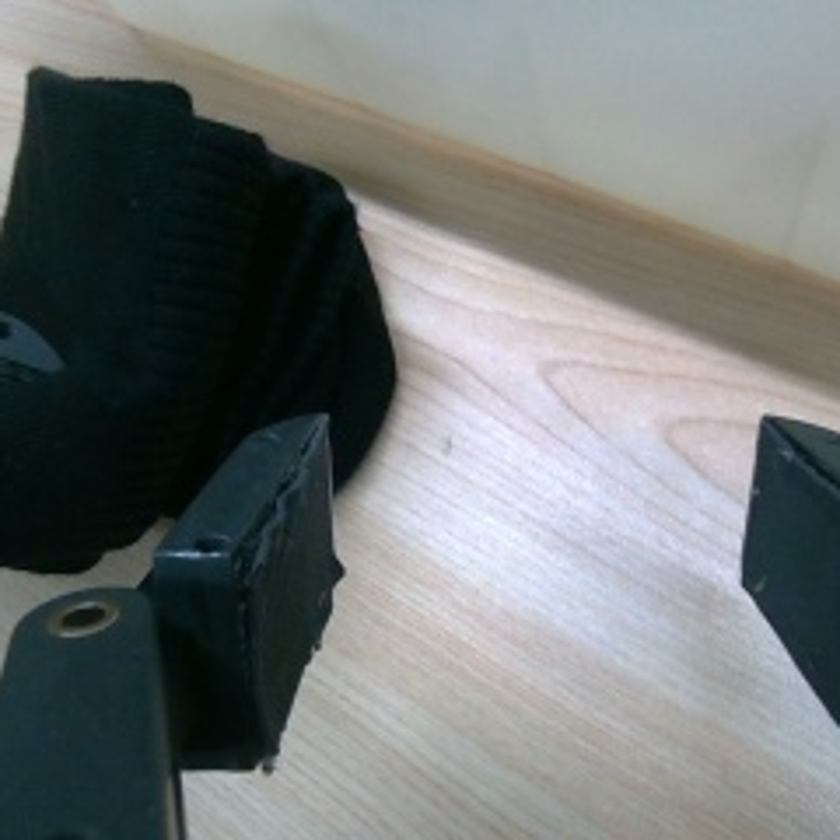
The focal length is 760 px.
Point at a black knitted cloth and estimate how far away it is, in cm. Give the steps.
Pixel: (155, 351)
Endpoints: (13, 565), (268, 151)
Size in pixels = sqrt((268 - 13)^2 + (565 - 151)^2) = 486 px
Real size ≈ 8.0 cm
Distance from the camera = focal length * real size / size in pixels = 760 * 8.0 / 486 = 12.5 cm
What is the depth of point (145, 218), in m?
0.109
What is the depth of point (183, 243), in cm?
12.7
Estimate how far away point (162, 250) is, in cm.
12.5
